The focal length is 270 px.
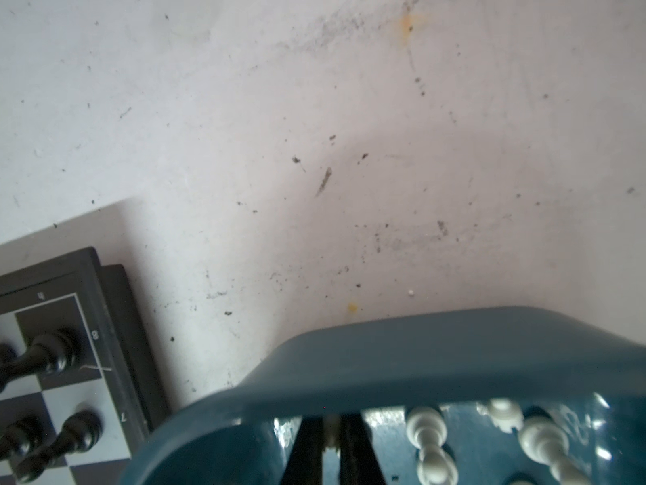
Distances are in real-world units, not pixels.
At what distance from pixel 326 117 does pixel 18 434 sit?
189 mm

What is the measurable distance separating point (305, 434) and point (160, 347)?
3.86 inches

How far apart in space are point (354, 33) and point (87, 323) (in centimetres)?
15.3

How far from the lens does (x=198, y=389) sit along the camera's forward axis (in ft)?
0.43

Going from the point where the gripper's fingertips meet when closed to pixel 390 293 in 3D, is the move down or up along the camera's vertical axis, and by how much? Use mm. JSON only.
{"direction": "up", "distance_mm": 35}

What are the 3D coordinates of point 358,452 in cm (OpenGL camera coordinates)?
(0.9, -4.8, -6.3)

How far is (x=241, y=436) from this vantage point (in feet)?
0.35

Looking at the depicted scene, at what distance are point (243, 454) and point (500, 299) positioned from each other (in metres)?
0.12

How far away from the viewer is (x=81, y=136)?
132mm

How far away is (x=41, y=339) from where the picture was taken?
11.3cm

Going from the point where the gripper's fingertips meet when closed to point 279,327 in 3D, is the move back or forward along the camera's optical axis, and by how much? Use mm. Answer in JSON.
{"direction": "forward", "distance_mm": 28}

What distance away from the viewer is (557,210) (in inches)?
3.76

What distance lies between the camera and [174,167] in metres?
0.12

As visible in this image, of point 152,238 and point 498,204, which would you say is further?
point 152,238

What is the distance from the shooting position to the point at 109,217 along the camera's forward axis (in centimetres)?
13.2

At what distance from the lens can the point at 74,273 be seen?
0.11 m

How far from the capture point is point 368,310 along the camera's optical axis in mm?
112

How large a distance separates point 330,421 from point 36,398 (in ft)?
0.45

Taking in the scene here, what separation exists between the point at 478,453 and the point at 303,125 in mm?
144

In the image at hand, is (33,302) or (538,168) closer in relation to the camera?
(538,168)

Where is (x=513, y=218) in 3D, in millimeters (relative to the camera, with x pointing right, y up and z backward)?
(71, 8, -99)

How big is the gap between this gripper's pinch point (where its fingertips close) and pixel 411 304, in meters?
0.05

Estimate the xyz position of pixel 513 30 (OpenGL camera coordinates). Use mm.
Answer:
(66, 68, -95)

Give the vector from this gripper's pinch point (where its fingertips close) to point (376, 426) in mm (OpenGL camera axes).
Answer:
(21, -19, -21)
